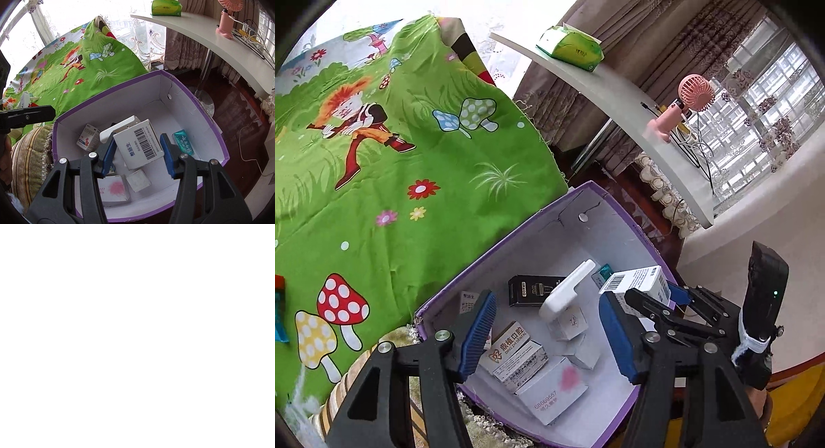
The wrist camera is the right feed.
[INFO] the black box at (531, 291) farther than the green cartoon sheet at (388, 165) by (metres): 0.089
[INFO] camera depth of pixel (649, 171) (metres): 1.388
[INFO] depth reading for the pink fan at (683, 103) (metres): 0.317
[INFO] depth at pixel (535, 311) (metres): 0.296
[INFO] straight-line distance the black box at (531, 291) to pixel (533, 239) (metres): 0.104
